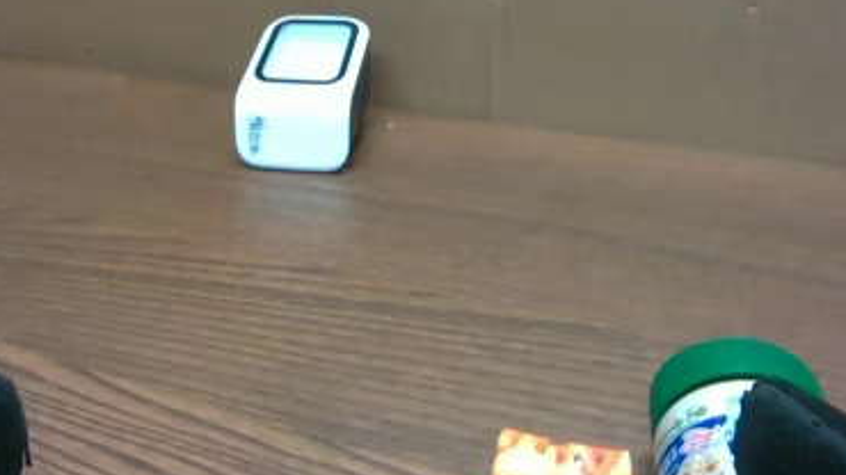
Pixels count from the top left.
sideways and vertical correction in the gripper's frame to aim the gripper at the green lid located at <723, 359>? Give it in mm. The gripper should go 128 millimeters right and 120 millimeters down.
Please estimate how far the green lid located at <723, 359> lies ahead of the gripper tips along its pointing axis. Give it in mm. About 149 millimeters, forward only.
